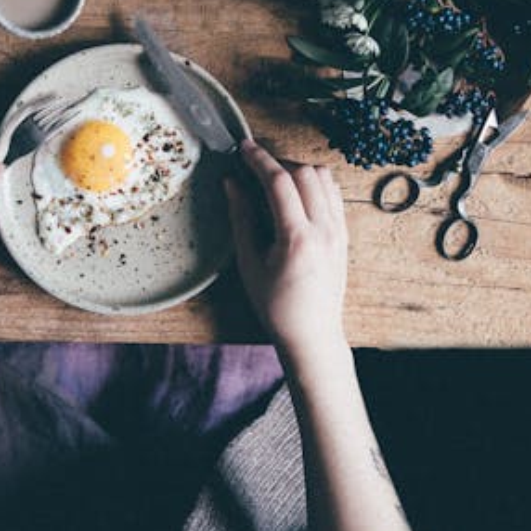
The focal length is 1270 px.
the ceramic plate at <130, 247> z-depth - 101.1 centimetres.
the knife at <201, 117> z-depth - 99.1 centimetres.
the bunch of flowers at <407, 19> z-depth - 93.4 centimetres.
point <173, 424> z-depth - 107.9 centimetres.
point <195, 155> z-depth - 101.6 centimetres.
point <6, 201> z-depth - 100.3 centimetres.
